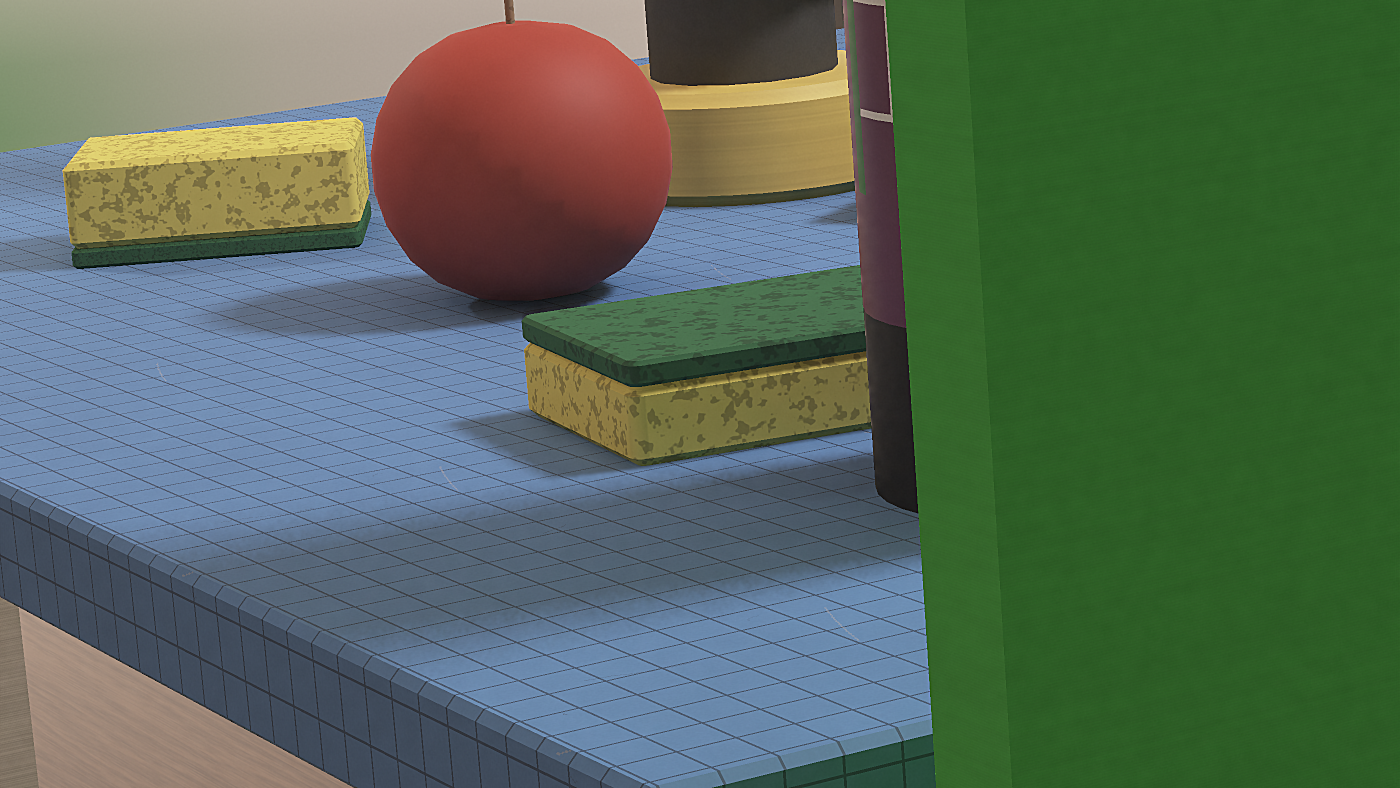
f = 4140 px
closest between point (457, 316) and point (760, 610): point (760, 610)
point (770, 671) depth estimate (metres): 0.76
the sponge at (218, 193) / point (770, 671) distance (metres): 0.52
measured depth of point (365, 185) (metres): 1.28
